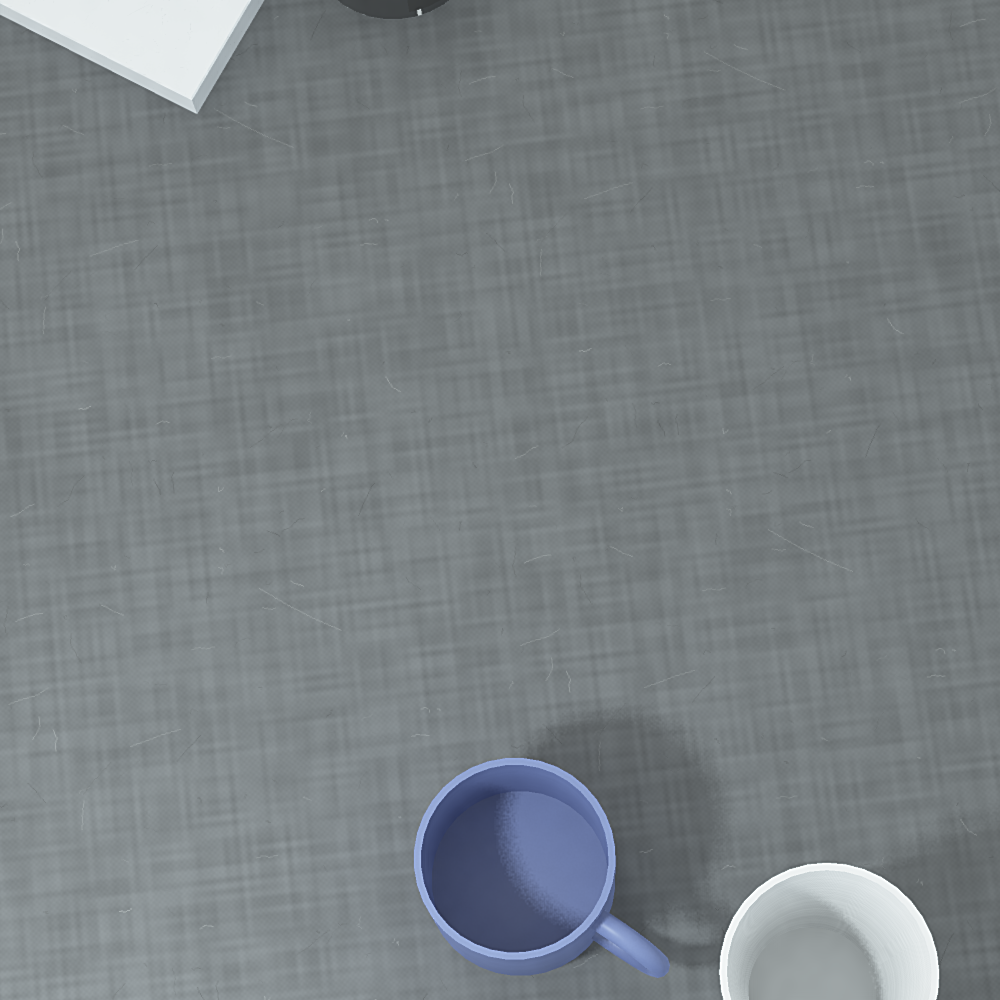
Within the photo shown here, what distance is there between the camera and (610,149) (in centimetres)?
147.1

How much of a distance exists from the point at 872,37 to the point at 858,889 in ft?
1.413

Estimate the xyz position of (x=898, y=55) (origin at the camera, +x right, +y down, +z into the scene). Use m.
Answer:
(0.192, -0.215, 1.477)

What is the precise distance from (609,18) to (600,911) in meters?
0.449

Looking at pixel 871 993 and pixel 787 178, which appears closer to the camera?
pixel 871 993

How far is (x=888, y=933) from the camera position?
1319mm

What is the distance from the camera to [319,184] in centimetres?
147.2

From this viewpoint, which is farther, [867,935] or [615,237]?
[615,237]

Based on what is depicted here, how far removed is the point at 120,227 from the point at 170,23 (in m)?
0.101

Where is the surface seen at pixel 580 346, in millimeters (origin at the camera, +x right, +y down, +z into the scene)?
(38, -73, 1449)

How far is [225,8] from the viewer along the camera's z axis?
1.473m

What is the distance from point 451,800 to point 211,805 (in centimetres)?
12.8

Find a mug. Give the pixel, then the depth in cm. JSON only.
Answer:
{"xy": [523, 871], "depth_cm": 138.8}

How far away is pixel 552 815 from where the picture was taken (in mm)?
1394

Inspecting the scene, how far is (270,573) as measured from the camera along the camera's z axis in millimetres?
1429

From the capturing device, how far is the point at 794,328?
1.447 metres

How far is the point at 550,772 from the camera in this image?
1.318 m

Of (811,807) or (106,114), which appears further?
(106,114)
